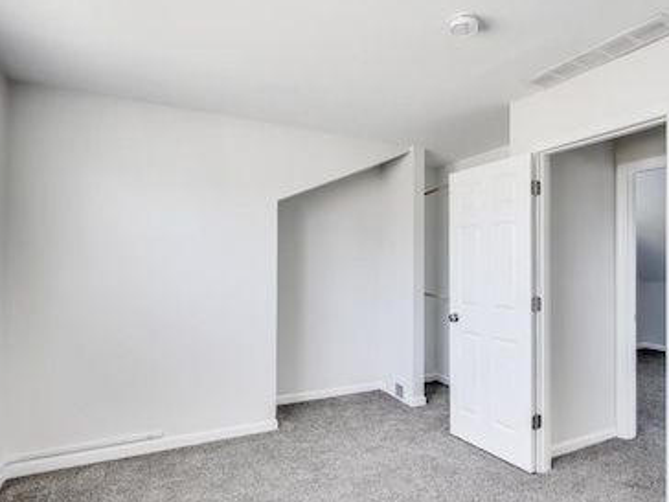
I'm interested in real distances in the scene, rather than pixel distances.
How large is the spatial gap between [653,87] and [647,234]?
154 inches

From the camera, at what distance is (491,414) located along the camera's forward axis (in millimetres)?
2947

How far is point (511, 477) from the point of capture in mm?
2590

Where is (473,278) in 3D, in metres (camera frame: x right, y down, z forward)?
(1.02, 0.20, 3.16)

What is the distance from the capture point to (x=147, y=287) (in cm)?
328

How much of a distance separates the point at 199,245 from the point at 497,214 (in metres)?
2.14

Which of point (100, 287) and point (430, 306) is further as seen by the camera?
point (430, 306)

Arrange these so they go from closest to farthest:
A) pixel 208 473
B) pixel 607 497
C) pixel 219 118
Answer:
pixel 607 497 → pixel 208 473 → pixel 219 118

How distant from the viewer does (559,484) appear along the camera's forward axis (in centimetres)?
247

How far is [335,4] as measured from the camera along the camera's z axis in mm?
1977

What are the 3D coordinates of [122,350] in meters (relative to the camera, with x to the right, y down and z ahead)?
(-1.40, 0.68, 3.20)

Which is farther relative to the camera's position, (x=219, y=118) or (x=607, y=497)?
(x=219, y=118)

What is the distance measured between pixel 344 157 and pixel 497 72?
5.36ft

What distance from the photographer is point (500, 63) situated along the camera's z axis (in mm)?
2402

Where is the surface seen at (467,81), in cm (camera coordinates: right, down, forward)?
(82, -101, 268)

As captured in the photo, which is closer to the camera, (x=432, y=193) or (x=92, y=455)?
(x=92, y=455)

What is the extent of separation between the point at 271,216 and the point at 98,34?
5.29 ft

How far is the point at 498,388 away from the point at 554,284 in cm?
81

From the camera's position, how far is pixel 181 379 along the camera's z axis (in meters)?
3.33

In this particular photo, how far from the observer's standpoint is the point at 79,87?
10.1 feet

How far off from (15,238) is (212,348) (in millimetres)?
1380

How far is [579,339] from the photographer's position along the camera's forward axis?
301 centimetres

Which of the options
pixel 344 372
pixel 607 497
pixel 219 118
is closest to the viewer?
pixel 607 497
